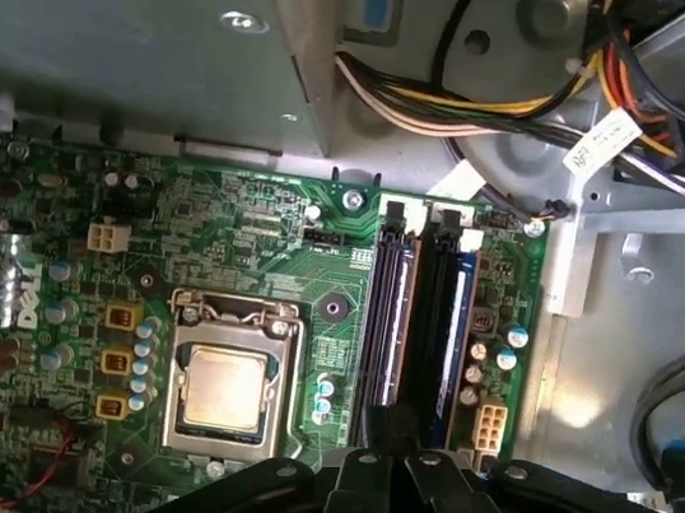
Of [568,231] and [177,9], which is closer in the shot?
[177,9]

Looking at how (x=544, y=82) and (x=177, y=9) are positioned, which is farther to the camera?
(x=544, y=82)

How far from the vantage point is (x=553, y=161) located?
0.21 meters

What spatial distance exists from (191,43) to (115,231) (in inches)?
4.87

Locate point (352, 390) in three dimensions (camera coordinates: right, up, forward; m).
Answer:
(0.004, -0.054, 0.202)

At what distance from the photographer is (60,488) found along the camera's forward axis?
0.20 metres

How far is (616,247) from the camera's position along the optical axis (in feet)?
0.70

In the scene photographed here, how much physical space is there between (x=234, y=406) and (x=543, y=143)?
6.49 inches

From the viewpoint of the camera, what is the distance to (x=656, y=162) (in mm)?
183

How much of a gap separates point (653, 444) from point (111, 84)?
25.0cm

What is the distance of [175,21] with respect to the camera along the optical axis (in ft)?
0.24

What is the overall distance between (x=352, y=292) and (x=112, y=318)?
94 millimetres

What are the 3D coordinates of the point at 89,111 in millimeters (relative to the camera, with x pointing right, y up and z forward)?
(-88, 50, 176)

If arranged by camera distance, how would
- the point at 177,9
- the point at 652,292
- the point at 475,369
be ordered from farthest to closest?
the point at 652,292 > the point at 475,369 > the point at 177,9

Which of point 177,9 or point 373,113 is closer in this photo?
point 177,9

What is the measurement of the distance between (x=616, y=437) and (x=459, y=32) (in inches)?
7.37

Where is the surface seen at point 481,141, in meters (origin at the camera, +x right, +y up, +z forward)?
(0.057, 0.047, 0.205)

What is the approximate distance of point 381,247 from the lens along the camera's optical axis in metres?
0.19

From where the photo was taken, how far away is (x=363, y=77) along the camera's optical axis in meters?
0.18

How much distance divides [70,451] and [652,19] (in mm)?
256

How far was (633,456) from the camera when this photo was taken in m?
0.21

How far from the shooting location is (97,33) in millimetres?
84

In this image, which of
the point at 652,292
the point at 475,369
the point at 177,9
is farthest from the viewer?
the point at 652,292
